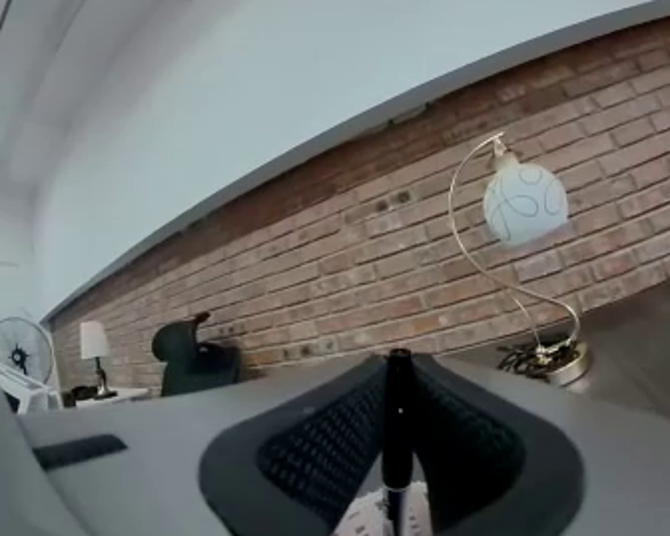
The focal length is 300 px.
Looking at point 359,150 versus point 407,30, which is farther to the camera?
point 359,150

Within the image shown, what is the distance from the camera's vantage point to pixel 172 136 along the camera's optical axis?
4.094 feet

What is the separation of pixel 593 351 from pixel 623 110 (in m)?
0.639

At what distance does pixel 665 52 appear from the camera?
37.4 centimetres

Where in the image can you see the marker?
[397, 475]

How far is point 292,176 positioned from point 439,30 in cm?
67.3

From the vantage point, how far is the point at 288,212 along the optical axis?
105.3 cm

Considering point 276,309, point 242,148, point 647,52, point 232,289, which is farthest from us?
point 232,289

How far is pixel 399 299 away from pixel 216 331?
32.24 inches

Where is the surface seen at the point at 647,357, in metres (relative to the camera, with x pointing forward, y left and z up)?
(0.281, -0.415, -0.151)

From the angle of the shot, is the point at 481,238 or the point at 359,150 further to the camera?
the point at 359,150

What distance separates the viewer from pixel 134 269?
1692mm

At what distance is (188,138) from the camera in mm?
1172

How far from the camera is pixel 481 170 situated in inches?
27.69

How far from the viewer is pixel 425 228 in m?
0.793

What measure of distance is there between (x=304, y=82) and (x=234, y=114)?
32.1 cm

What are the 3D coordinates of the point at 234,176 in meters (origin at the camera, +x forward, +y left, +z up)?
(1.001, 0.350, 0.299)

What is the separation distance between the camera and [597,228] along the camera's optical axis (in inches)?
21.78
